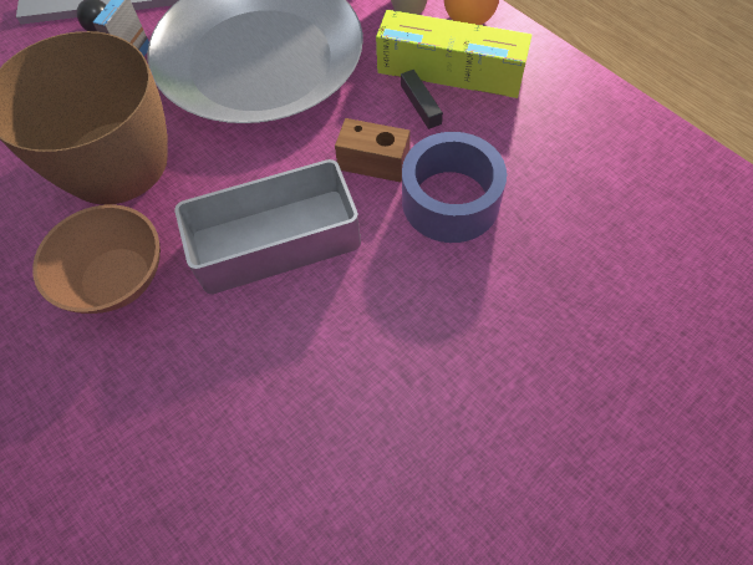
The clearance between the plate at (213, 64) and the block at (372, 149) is 1.7 inches.
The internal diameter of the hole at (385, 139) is 0.8 inches.
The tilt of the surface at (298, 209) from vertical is 89 degrees.
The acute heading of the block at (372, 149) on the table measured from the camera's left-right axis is 15 degrees.
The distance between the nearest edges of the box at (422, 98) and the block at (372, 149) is 1.6 inches.
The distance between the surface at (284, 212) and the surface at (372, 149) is 4.3 inches.
